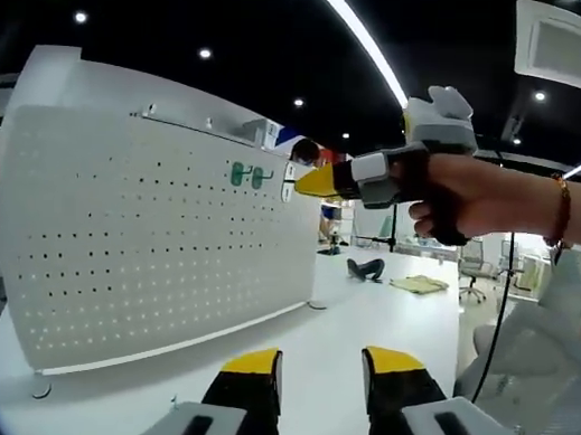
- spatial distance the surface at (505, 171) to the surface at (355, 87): 349.0 cm.
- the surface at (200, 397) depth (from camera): 23.4 cm.
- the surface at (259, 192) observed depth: 48.0 cm.
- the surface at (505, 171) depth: 13.3 cm.
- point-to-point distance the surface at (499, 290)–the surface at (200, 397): 497.9 cm.
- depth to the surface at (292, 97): 348.0 cm.
